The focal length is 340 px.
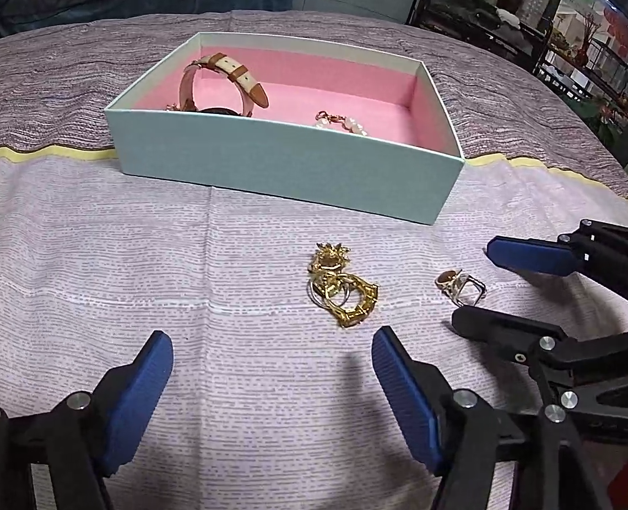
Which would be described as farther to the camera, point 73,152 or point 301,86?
point 301,86

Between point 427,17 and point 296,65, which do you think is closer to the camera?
point 296,65

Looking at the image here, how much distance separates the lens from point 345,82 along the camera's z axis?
27.2 centimetres

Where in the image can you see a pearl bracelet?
(342, 122)

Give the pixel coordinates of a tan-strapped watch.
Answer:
[227,79]

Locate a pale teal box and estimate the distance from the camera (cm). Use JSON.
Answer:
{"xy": [285, 159], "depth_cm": 17.1}

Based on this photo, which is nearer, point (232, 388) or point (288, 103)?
point (232, 388)

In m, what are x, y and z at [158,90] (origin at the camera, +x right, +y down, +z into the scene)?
(-0.109, -0.119, 0.204)

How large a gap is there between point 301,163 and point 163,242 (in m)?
0.082

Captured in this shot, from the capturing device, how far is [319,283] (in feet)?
0.522

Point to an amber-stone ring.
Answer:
(461,286)

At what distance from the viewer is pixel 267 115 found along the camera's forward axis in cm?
24.5

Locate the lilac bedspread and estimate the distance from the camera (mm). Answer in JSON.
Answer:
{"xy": [53, 258], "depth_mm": 137}

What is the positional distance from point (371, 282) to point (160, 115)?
0.455ft

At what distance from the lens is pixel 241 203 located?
186 mm

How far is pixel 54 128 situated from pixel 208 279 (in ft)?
0.686

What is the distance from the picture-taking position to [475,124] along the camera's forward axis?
0.277m

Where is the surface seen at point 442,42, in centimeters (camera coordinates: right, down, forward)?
(22.6, -34.8, 45.5)

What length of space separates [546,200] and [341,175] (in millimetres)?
189

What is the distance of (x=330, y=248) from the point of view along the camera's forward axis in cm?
16.9

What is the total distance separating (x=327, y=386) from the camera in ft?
0.428

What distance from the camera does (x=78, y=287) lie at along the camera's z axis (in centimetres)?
13.2
